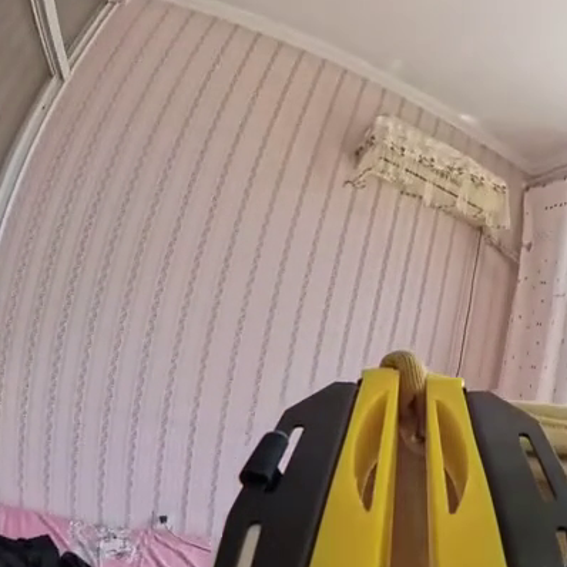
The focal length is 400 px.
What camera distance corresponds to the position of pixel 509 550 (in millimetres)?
52

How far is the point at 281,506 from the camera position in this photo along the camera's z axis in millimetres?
73

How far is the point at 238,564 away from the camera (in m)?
0.06

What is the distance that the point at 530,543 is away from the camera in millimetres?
52

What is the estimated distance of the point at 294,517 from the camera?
0.07 meters
